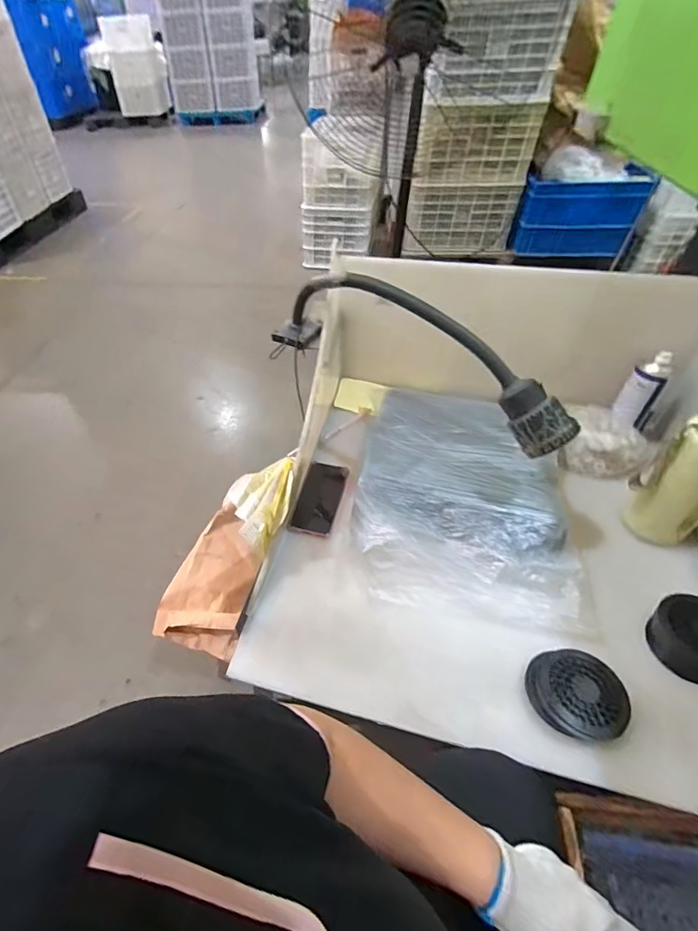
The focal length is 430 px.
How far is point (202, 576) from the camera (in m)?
0.902
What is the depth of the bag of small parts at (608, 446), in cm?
82.2
